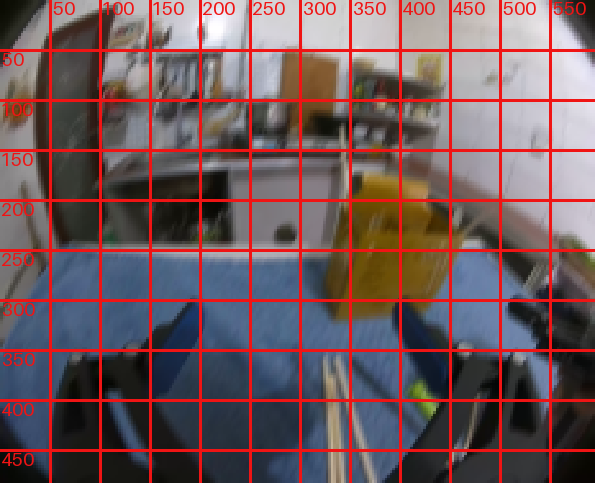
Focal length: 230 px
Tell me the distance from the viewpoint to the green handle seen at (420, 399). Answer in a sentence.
I'd say 6.6 in.
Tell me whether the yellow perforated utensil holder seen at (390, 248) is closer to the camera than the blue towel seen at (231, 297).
yes
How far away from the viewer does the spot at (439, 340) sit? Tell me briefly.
Looks like 2.6 in.
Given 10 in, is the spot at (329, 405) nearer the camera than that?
yes
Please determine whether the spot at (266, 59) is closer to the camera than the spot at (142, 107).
no
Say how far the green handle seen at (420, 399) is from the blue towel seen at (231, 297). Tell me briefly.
About 10.3 in apart.
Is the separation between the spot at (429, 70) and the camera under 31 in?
no
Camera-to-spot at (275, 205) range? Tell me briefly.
Depth: 45.9 in.
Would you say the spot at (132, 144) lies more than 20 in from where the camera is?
yes
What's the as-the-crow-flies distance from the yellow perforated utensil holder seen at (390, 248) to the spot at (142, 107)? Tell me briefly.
60.2 in
